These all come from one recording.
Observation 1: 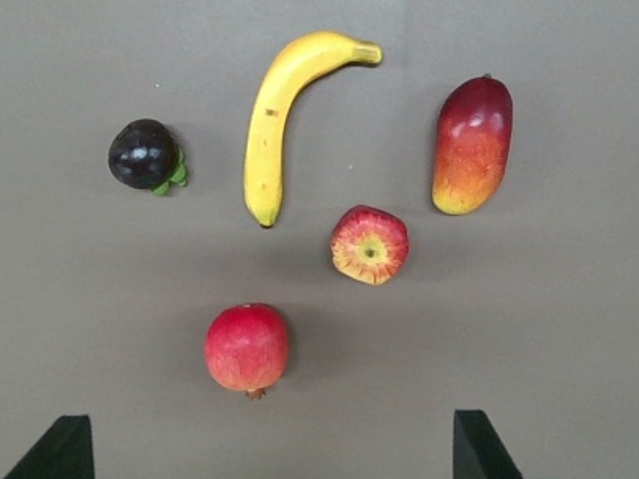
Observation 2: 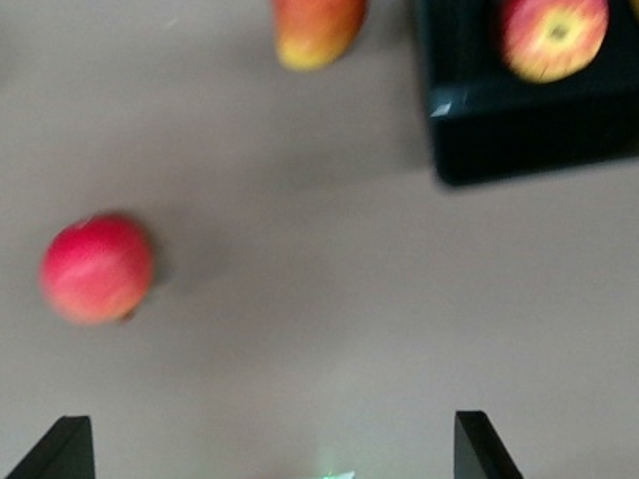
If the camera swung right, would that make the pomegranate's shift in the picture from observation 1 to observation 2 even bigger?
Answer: yes
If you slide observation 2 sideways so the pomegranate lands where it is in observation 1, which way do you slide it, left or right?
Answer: right
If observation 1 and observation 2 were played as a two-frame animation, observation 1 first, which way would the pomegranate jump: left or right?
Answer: left
